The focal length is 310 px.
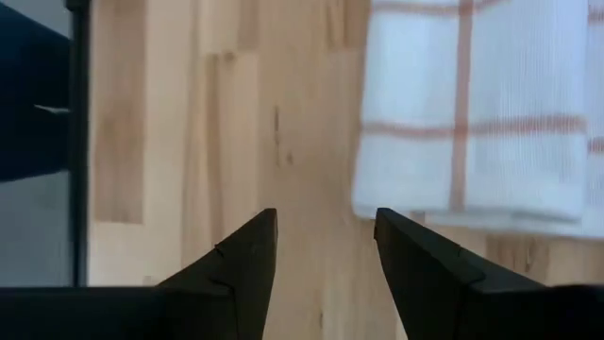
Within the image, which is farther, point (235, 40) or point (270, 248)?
point (235, 40)

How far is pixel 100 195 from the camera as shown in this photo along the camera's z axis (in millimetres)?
230

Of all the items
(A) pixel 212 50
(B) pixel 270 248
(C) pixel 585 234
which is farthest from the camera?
(A) pixel 212 50

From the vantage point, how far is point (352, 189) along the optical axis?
0.606 ft

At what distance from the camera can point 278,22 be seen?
7.79 inches

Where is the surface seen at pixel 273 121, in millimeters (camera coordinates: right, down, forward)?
(-18, -32, 198)

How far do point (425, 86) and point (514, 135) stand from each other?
0.179 ft

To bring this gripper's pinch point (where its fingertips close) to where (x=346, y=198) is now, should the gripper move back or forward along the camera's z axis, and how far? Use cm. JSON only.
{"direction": "forward", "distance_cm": 7.6}

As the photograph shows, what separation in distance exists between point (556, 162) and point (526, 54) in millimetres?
60

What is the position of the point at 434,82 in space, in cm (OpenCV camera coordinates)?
(7.7, -5.1, 17.4)

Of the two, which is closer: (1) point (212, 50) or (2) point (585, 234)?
(2) point (585, 234)

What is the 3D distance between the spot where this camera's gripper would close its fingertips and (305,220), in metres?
0.083

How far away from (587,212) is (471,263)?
142mm

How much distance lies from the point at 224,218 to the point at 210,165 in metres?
0.037

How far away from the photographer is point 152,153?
0.220 metres

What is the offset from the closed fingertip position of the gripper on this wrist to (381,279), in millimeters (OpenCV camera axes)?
(37, 45, 70)

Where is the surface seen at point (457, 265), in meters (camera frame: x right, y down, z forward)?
(0.034, 0.020, 0.065)

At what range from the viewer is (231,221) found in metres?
0.203

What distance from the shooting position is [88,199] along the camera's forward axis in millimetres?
233

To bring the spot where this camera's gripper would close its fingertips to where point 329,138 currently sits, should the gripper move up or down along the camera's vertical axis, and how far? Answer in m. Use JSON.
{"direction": "up", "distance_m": 0.039}

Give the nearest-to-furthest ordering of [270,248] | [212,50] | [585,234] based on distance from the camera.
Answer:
[270,248]
[585,234]
[212,50]

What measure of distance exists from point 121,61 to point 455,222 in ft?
0.836

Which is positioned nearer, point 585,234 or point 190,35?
point 585,234

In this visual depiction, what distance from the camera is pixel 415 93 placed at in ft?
0.580

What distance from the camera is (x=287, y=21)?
197 mm

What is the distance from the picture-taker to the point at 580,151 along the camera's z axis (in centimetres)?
15.7
